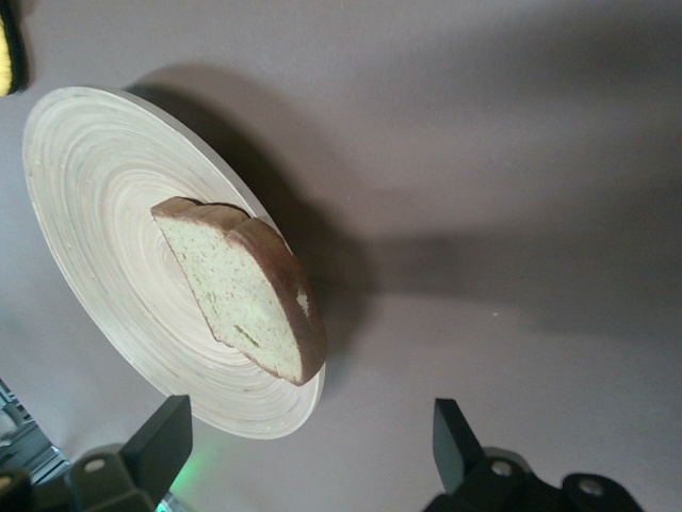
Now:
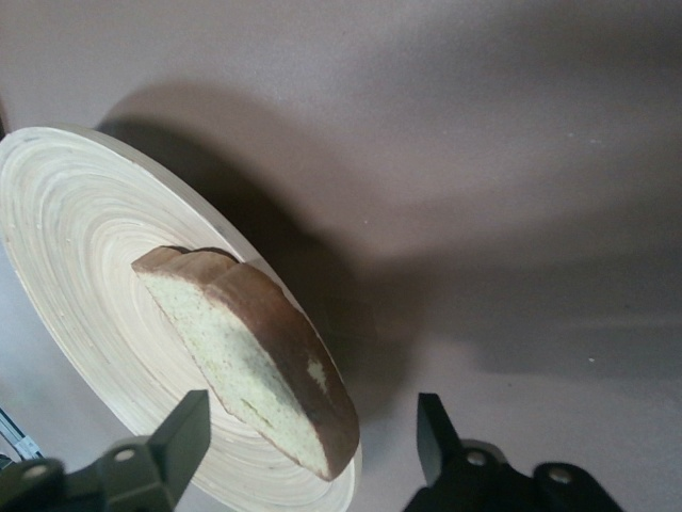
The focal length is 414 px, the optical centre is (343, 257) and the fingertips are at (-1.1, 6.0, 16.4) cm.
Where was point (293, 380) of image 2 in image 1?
[286, 304]
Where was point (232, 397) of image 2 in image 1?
[226, 324]
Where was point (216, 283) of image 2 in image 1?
[237, 230]
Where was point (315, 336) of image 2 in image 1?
[304, 276]
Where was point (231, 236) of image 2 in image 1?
[247, 196]
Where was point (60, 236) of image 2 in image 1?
[80, 177]
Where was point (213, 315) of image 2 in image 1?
[228, 254]
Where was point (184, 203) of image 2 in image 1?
[212, 165]
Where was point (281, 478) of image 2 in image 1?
[254, 398]
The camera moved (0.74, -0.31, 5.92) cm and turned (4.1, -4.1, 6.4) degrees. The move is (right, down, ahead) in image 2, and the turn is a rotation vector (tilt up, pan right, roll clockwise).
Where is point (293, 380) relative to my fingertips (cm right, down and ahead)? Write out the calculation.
In image 1: (286, 304)
Lens distortion: small
With the camera's turn undone = (286, 304) rotated by (-4.1, 4.1, -6.4) degrees = (323, 338)
Parallax in y = 338 − 380 = -42 px
Pixels from centre = 338 − 257 = 81 px
Depth = (focal length × move down − pixels from centre × move ahead) / parallax = (414 × (-0.31) − 81 × 5.92) / (-42) = (-128.34 − 479.52) / (-42) = -607.86 / (-42) = 14.5 cm
Right of the camera = (x − centre x) × depth / focal length = (293 − 343) × 14.5 / 414 = -1.8 cm
Down from the camera = (y − centre y) × depth / focal length = (380 − 257) × 14.5 / 414 = 4.3 cm
From the fingertips = (right, down, depth) − fingertips = (-1.8, 4.3, 14.5) − (-1.1, 6.0, 16.4) = (-0.7, -1.7, -1.9) cm
Would closing now pinch that exact spot? no
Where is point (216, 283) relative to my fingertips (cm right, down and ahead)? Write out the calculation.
In image 1: (237, 230)
Lens distortion: small
With the camera's turn undone = (237, 230) rotated by (-4.1, 4.1, -6.4) degrees = (267, 270)
Parallax in x = 267 − 216 = 51 px
Pixels from centre = 267 − 343 = -76 px
Depth = (focal length × move right − pixels from centre × move ahead) / parallax = (414 × 0.74 − (-76) × 5.92) / 51 = (306.36 − (-449.92)) / 51 = 756.28 / 51 = 14.8 cm
Right of the camera = (x − centre x) × depth / focal length = (216 − 343) × 14.8 / 414 = -4.5 cm
Down from the camera = (y − centre y) × depth / focal length = (283 − 257) × 14.8 / 414 = 0.9 cm
From the fingertips = (right, down, depth) − fingertips = (-4.5, 0.9, 14.8) − (-1.1, 6.0, 16.4) = (-3.4, -5.1, -1.6) cm
Would closing now pinch that exact spot? no
